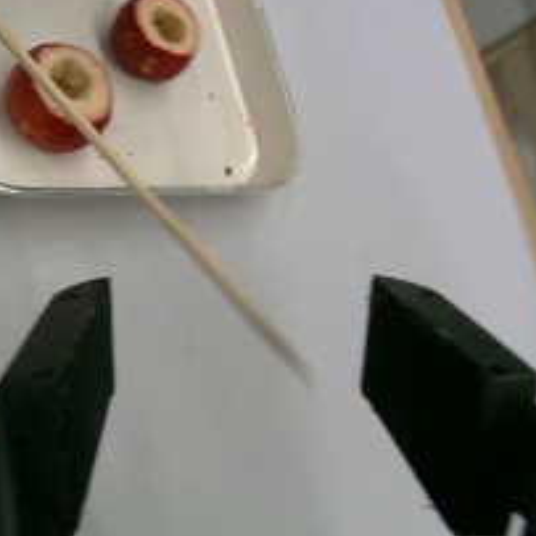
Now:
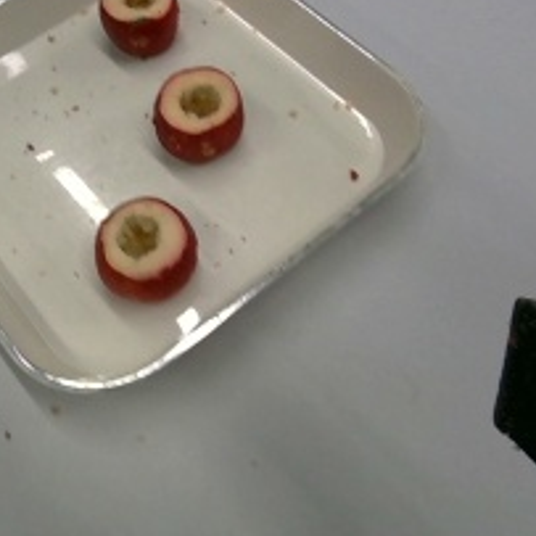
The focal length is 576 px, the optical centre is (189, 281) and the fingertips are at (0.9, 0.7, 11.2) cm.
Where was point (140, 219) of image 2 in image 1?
[76, 69]
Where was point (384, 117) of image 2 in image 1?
[269, 148]
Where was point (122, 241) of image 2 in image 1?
[51, 73]
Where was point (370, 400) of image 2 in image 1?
[161, 331]
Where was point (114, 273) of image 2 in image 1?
[31, 90]
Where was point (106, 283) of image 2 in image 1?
[8, 96]
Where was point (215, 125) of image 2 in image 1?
[170, 51]
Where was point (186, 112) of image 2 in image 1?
[152, 24]
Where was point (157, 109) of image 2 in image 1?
[132, 1]
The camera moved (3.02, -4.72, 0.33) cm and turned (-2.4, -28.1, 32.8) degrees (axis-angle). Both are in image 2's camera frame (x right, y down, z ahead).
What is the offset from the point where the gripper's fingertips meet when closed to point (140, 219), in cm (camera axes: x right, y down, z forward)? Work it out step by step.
In image 1: (76, 69)
Lens distortion: small
Corrected for the turn = (76, 69) rotated by (2.4, 28.1, -32.8) degrees = (244, 63)
Disparity in y = 63 - 219 = -156 px
Pixels from centre = 63 - 281 = -218 px
Depth = (focal length * move down - pixels from centre * move ahead) / disparity = (576 * (-4.72) - (-218) * 0.33) / (-156) = (-2718.72 - (-71.94)) / (-156) = -2646.78 / (-156) = 17.0 cm
Right of the camera = (x - centre x) * depth / focal length = (140 - 189) * 17.0 / 576 = -1.4 cm
Down from the camera = (y - centre y) * depth / focal length = (219 - 281) * 17.0 / 576 = -1.8 cm
Offset = (right, down, depth) - fingertips = (-1.4, -1.8, 17.0) - (0.9, 0.7, 11.2) = (-2.3, -2.5, 5.8) cm
Is that point where the fingertips would close? no
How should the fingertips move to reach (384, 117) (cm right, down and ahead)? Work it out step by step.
In image 1: (269, 148)
Lens distortion: small
Corrected for the turn = (269, 148) rotated by (2.4, 28.1, -32.8) degrees = (471, -18)
Disparity in y = -18 - 117 = -135 px
Pixels from centre = -18 - 281 = -299 px
Depth = (focal length * move down - pixels from centre * move ahead) / disparity = (576 * (-4.72) - (-299) * 0.33) / (-135) = (-2718.72 - (-98.67)) / (-135) = -2620.05 / (-135) = 19.4 cm
Right of the camera = (x - centre x) * depth / focal length = (384 - 189) * 19.4 / 576 = 6.6 cm
Down from the camera = (y - centre y) * depth / focal length = (117 - 281) * 19.4 / 576 = -5.5 cm
Offset = (right, down, depth) - fingertips = (6.6, -5.5, 19.4) - (0.9, 0.7, 11.2) = (5.7, -6.2, 8.2) cm
Is that point where the fingertips would close? no
